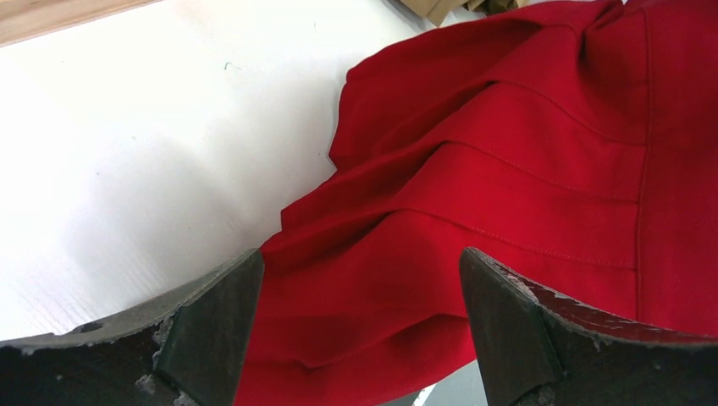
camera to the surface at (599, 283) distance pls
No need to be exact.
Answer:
around 20 centimetres
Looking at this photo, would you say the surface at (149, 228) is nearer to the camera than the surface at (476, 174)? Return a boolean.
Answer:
false
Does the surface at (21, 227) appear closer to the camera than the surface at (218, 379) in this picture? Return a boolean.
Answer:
false
